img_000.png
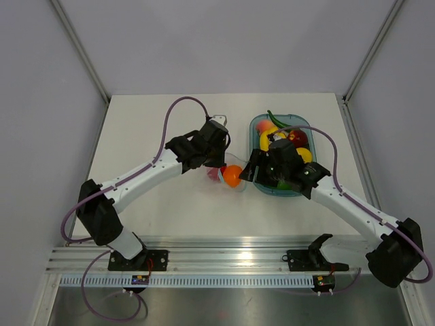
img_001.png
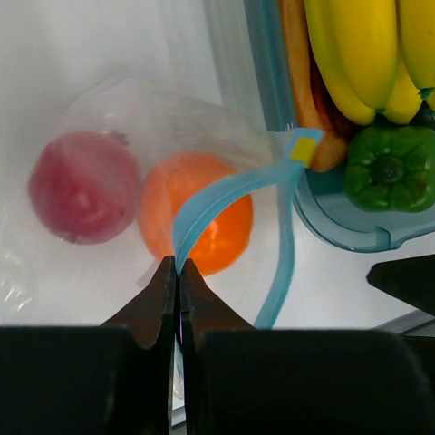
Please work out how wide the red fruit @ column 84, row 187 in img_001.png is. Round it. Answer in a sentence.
To fit around the red fruit @ column 84, row 187 in img_001.png, the fingers should spread 0.08 meters.
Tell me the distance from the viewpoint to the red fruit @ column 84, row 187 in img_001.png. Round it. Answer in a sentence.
The camera sees the red fruit @ column 84, row 187 in img_001.png at a depth of 0.23 meters.
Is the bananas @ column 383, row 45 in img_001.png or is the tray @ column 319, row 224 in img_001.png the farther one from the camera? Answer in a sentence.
Between the tray @ column 319, row 224 in img_001.png and the bananas @ column 383, row 45 in img_001.png, the one that lies farther from the camera is the tray.
